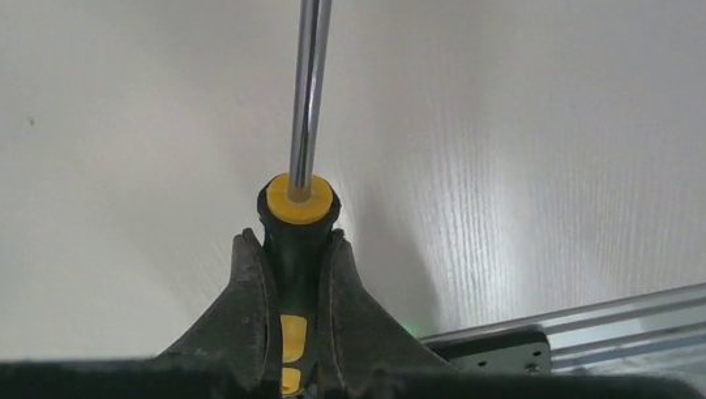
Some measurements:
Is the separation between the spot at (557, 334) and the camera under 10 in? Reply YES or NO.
NO

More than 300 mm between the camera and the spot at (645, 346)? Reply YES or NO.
YES

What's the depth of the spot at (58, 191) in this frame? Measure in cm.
30.7 cm

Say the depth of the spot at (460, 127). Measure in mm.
304 mm

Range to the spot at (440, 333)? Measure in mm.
426 mm

